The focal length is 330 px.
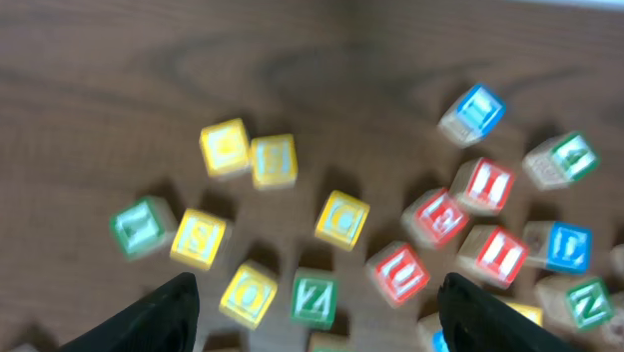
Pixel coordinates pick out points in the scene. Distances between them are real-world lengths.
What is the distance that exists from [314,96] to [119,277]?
20.6 centimetres

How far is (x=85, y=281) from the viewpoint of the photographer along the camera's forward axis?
0.24m

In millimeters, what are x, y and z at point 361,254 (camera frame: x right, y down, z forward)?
(39, 61, 253)

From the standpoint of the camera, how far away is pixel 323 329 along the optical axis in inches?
9.60

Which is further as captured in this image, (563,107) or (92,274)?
(563,107)

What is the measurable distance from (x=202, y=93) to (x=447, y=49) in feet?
0.70

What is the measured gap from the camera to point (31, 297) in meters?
0.24

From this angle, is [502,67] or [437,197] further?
[502,67]

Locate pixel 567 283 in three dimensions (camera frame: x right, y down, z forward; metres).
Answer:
(0.187, 0.079, 0.231)

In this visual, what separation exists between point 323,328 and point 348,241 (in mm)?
74

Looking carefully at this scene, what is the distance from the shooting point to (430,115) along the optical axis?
10.69 inches

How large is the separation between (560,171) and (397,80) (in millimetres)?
144

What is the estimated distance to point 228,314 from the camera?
0.24 meters

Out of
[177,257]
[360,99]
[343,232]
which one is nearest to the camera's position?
[343,232]

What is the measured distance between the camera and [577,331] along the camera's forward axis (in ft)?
0.82

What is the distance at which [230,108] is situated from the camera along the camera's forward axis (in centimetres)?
26.5

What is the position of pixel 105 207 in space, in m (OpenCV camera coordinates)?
(-0.159, 0.024, 0.251)

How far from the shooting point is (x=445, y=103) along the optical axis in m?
0.27

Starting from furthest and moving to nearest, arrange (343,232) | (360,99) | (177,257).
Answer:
1. (360,99)
2. (177,257)
3. (343,232)

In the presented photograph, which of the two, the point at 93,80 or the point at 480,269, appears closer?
the point at 480,269

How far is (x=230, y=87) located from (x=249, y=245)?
12.9 cm

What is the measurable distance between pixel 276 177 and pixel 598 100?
29.1 cm

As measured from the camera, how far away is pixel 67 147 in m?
0.26
